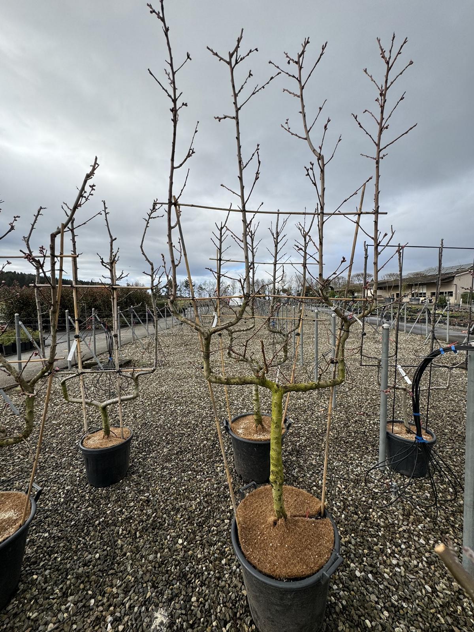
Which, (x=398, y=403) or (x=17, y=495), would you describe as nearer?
(x=17, y=495)

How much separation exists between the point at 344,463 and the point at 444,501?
37.4 inches

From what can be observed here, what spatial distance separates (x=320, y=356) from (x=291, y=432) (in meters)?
5.18

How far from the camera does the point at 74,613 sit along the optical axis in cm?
186

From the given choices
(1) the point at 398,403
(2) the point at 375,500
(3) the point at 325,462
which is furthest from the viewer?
(1) the point at 398,403

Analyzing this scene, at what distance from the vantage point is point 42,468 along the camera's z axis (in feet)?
10.8

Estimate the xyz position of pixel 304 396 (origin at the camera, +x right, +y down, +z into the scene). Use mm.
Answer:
(1283, 1539, 5293)

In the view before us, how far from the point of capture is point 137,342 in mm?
12352

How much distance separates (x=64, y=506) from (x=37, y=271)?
229 cm

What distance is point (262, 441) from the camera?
2906 millimetres

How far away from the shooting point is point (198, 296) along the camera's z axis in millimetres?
27562

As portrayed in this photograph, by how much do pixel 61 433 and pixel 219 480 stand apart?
261cm

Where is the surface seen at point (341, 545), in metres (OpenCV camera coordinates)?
(0.85, 1.88, 2.27)

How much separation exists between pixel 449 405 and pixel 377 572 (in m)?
3.85

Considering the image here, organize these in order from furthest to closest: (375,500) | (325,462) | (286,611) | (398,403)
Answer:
(398,403), (375,500), (325,462), (286,611)

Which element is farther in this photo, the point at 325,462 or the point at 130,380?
the point at 130,380

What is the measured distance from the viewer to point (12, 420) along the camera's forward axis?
15.3ft

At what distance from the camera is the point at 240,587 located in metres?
1.98

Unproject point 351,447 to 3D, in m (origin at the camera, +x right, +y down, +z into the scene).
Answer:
(1.48, 1.70, 3.61)

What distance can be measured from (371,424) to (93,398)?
5.15 meters

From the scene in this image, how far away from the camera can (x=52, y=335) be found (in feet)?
5.82

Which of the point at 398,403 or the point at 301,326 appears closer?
the point at 301,326

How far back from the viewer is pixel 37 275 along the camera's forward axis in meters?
3.06
